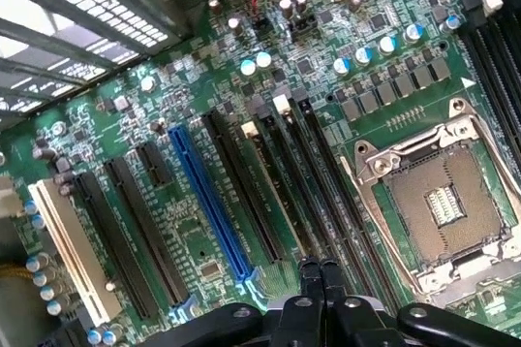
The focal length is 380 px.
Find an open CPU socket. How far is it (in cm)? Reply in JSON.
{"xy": [440, 204], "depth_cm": 20.8}
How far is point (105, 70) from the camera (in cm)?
20.5
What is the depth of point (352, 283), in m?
0.210
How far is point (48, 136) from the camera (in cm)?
21.7
